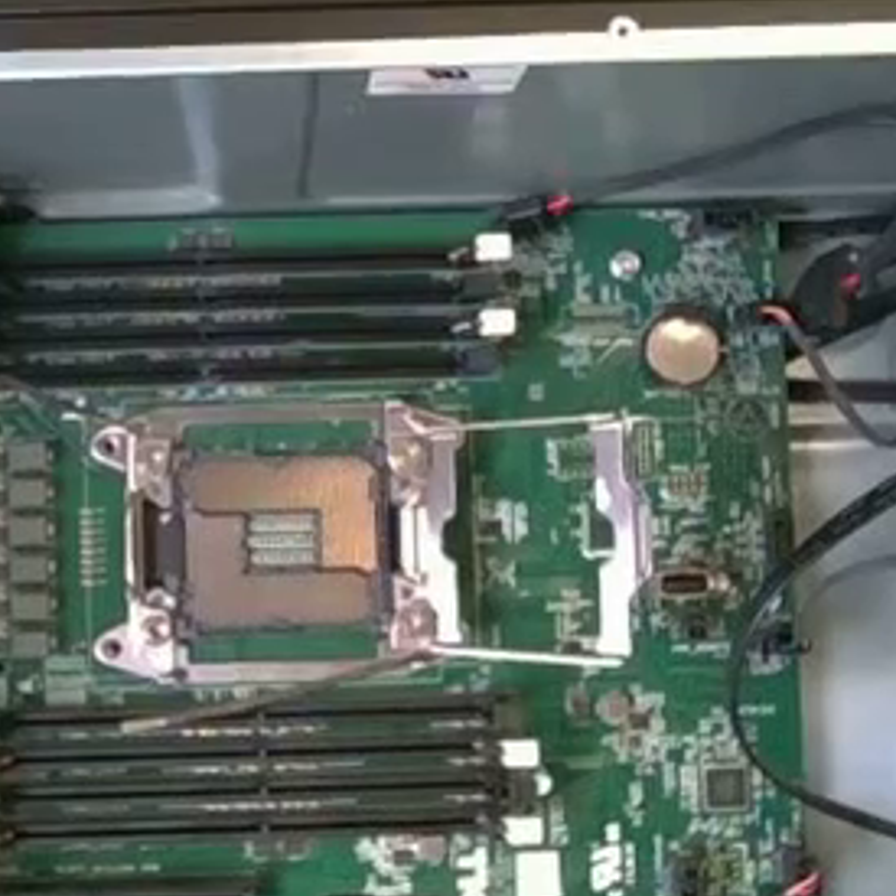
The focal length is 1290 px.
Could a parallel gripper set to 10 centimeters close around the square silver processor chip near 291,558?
Yes
